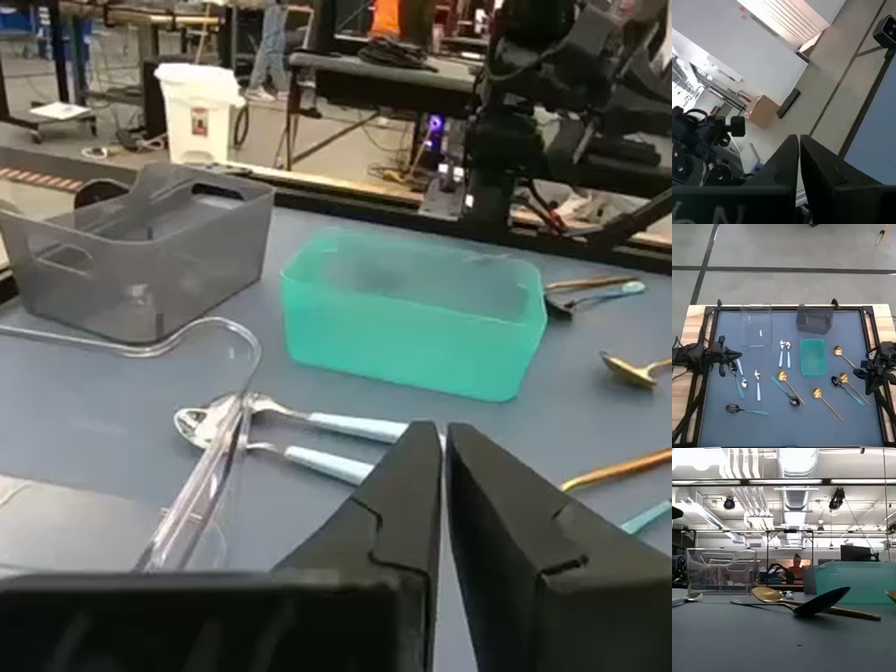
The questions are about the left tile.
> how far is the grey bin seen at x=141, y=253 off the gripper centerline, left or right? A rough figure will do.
That's 18 centimetres to the left.
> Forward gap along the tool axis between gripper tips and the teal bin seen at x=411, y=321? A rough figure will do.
29 centimetres ahead.
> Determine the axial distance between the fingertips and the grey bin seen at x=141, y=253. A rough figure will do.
Roughly 30 centimetres ahead of the tips.
